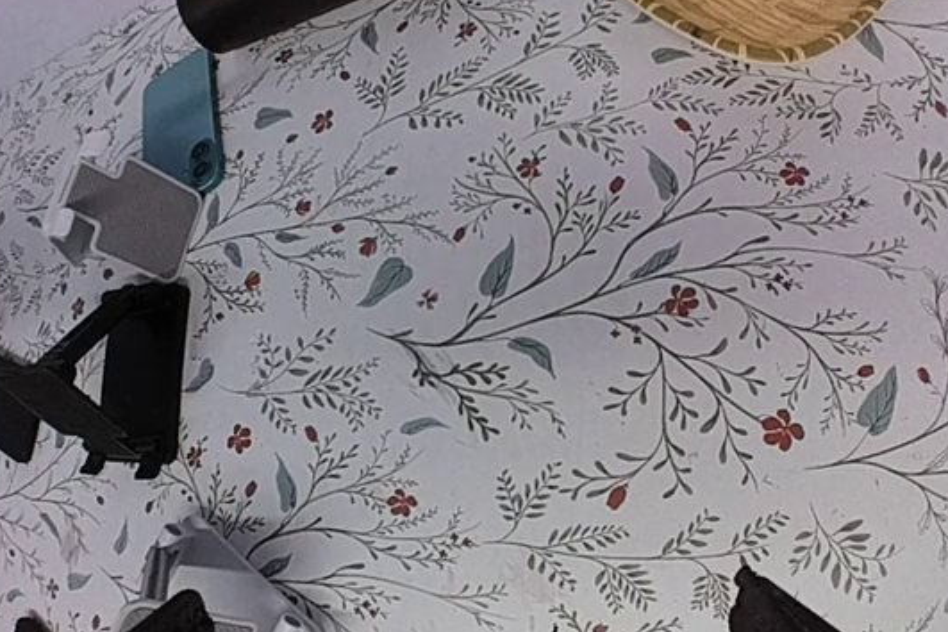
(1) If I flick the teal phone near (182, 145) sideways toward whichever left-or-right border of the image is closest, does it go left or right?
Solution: Left
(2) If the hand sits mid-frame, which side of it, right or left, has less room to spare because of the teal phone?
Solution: Left
